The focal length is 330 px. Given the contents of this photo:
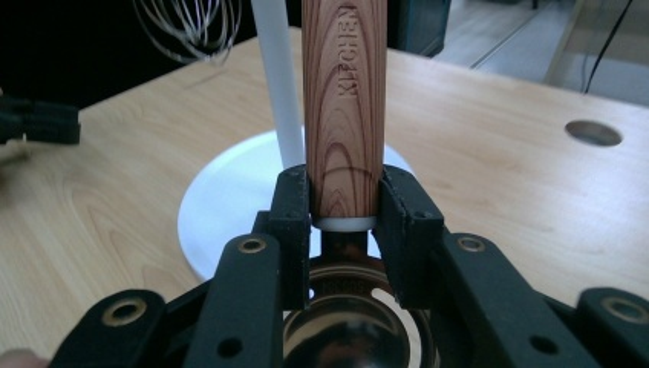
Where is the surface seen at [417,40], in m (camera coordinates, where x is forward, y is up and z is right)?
(1.713, 0.738, 0.483)

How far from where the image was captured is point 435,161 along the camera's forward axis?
1.073ft

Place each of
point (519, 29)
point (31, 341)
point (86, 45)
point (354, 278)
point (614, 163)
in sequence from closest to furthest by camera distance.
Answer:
point (354, 278), point (31, 341), point (614, 163), point (86, 45), point (519, 29)

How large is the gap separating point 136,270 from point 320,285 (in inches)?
8.91

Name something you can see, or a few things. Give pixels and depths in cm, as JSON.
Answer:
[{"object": "wood-handled utensil", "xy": [345, 100], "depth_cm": 9.2}]

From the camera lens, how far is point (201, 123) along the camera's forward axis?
0.414 metres

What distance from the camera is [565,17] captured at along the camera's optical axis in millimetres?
2330

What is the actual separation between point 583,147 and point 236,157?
0.346 meters

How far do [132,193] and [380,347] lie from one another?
31.6cm

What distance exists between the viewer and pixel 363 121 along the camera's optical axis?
9.4 cm

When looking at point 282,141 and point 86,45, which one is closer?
point 282,141

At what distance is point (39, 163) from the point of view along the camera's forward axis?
1.237ft

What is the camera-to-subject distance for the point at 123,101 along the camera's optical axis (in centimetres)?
47.7

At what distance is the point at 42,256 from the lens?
0.899 ft

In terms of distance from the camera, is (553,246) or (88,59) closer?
(553,246)

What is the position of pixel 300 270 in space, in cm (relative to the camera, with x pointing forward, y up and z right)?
(7.7, -2.0, -0.5)

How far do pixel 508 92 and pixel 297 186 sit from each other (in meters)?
0.417

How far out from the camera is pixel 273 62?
206mm
